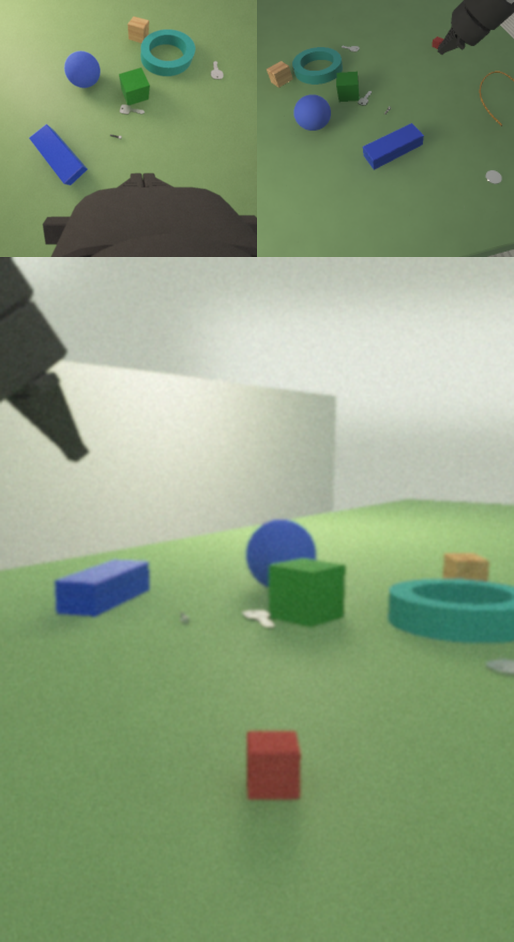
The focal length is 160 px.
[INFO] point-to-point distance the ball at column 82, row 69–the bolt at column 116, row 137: 132 millimeters
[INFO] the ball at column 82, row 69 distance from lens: 281 millimeters
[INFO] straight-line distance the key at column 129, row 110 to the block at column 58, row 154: 144 millimeters
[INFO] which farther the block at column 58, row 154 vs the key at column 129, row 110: The key
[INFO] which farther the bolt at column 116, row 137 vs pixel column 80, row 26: Pixel column 80, row 26
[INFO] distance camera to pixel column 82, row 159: 275 millimeters
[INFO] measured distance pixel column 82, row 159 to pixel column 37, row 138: 79 millimeters
